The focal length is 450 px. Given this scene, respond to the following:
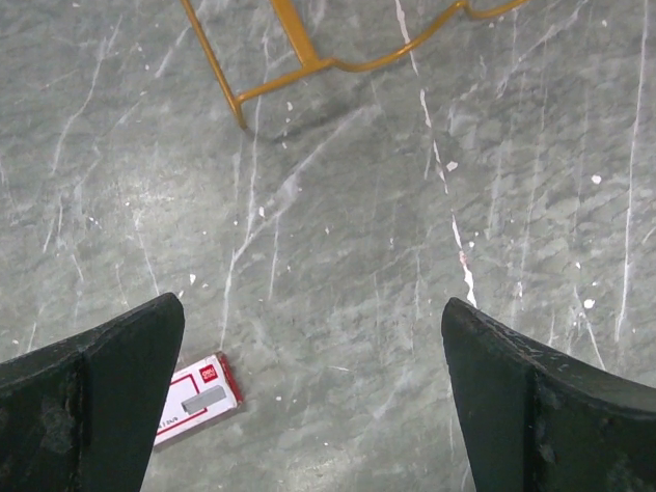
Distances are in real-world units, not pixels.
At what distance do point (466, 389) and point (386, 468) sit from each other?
0.212 m

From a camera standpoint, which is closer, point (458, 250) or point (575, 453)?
point (575, 453)

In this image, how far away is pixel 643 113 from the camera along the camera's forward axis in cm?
34.6

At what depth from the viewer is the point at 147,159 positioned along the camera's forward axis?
323mm

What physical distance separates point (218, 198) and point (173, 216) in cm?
3.4

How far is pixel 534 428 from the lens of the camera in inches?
3.21

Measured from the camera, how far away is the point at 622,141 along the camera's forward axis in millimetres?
342

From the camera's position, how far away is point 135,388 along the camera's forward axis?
0.112m

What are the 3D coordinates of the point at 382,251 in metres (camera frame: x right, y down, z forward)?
(0.039, 0.004, 0.321)

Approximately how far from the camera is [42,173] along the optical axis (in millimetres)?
318

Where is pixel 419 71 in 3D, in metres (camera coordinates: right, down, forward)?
(0.070, -0.134, 0.342)

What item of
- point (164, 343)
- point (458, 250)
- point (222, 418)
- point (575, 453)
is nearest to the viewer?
point (575, 453)

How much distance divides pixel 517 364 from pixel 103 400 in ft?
0.287

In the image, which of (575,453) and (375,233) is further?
(375,233)

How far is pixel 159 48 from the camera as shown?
1.099 ft

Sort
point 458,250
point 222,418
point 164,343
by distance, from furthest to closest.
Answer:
point 458,250 → point 222,418 → point 164,343

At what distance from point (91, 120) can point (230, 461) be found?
0.260 m

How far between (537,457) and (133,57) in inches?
14.17

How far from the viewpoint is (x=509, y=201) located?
33.1 cm

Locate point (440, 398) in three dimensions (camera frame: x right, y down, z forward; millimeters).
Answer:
(78, 106, 309)

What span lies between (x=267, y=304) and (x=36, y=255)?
0.164 meters

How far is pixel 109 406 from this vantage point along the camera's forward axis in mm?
99

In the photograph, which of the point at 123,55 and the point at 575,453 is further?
the point at 123,55
